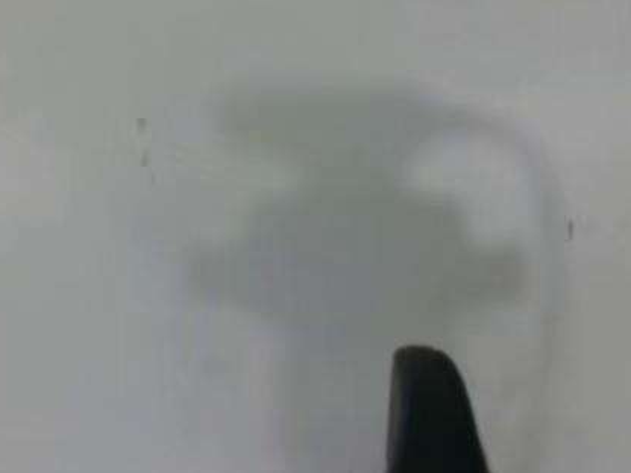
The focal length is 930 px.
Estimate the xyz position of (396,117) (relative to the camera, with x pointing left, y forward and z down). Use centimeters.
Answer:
(-3.9, 45.0, -5.8)

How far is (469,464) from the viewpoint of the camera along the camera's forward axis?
9.7 centimetres

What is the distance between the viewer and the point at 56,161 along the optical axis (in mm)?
468

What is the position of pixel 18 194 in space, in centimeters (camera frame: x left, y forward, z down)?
(15.3, 47.2, -2.1)

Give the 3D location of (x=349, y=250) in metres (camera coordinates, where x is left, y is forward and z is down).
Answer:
(-0.017, 0.459, 0.007)

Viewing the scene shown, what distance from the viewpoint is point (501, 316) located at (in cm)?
45.5

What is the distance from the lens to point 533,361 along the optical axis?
456mm

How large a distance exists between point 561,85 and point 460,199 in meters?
0.070

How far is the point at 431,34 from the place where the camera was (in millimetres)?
445

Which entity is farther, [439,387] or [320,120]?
[320,120]

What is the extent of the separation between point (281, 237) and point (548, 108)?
5.55 inches

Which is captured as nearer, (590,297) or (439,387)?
(439,387)

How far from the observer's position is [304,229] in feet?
1.509

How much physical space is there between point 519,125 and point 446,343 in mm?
111

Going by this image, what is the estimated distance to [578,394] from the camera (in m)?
0.456

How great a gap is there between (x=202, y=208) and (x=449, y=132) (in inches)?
5.00

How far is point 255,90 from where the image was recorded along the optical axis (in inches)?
17.93

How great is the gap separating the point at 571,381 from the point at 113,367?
226 millimetres

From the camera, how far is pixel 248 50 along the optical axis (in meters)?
0.454

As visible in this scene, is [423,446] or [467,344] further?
[467,344]

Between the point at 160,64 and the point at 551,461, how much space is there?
10.69 inches
